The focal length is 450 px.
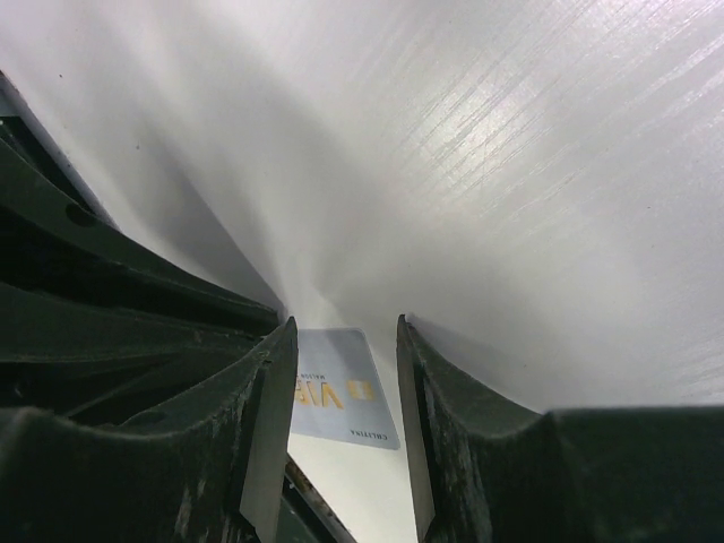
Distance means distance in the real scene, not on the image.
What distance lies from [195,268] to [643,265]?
6.83 inches

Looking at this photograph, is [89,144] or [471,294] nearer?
[471,294]

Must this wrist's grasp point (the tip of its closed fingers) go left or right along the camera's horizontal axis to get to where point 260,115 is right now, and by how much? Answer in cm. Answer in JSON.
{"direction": "left", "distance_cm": 2.9}

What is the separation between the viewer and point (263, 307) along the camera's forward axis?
0.178 metres

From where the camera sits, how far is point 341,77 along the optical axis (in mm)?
129

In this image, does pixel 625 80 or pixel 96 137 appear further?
pixel 96 137

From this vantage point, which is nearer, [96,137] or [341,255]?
[341,255]

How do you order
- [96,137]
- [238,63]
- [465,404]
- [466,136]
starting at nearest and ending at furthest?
1. [465,404]
2. [466,136]
3. [238,63]
4. [96,137]

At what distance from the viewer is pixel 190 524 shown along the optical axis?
0.203 feet

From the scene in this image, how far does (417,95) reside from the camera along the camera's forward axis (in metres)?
0.119

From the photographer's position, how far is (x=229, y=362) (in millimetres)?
165

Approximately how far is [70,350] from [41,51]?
0.167 meters

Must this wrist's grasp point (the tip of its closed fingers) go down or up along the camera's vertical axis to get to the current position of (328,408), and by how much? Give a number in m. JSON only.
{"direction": "down", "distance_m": 0.038}

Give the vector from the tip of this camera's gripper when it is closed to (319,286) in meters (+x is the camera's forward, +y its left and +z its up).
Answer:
(0.016, 0.011, 0.015)

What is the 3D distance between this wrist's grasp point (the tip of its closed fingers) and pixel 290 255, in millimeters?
39

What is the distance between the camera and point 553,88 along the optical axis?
10.2 cm

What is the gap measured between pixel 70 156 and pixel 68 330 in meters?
0.146

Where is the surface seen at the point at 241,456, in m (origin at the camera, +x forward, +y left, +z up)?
(0.079, 0.022, -0.033)

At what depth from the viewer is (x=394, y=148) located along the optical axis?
0.129 m

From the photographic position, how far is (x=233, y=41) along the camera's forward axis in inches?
5.70

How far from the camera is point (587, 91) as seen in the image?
9.9 cm

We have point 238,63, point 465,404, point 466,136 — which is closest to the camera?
point 465,404

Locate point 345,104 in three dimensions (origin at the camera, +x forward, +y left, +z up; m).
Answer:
(0.132, 0.006, 0.050)

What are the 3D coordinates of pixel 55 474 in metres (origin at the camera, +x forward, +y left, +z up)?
(0.037, 0.026, -0.017)

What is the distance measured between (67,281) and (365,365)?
0.103 metres

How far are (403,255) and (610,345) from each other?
0.063 meters

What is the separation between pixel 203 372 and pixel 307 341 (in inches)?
1.61
